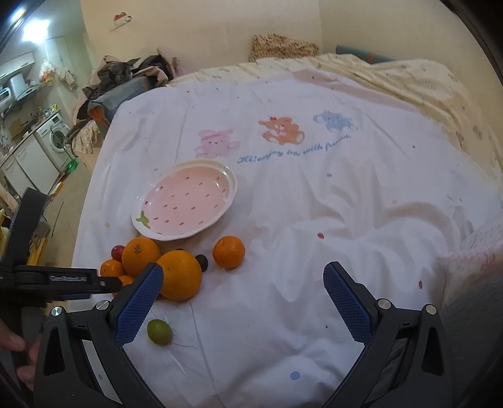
- Quick check: width of the small orange located at (x=229, y=249), in millimeters? Roughly is fine. Format: JSON
- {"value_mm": 41}
- What is the distance between the camera and the green lime, in millimeters? Roughly is fine. Format: JSON
- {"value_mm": 171}
